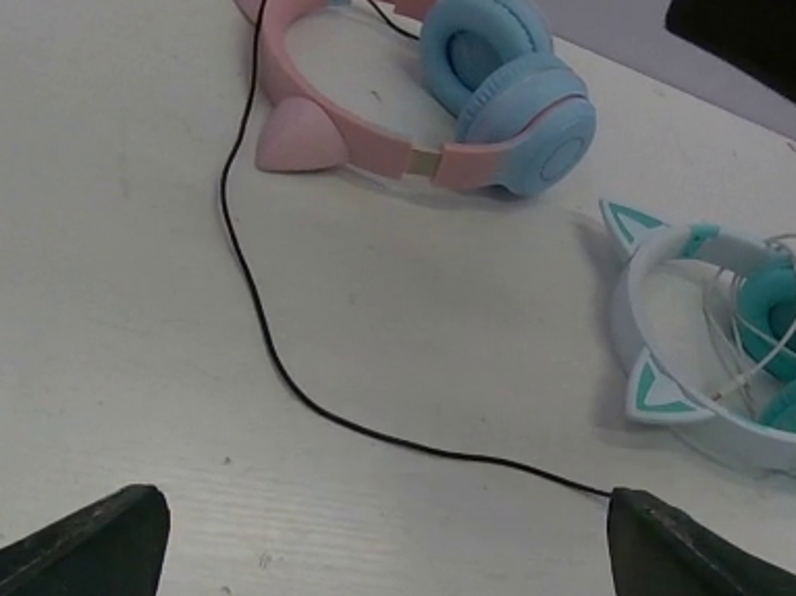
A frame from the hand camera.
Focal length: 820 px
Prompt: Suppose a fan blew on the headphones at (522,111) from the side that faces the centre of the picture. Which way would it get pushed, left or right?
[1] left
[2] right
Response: [2] right

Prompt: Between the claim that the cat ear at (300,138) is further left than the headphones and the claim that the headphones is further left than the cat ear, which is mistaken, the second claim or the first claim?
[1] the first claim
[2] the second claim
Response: [2] the second claim

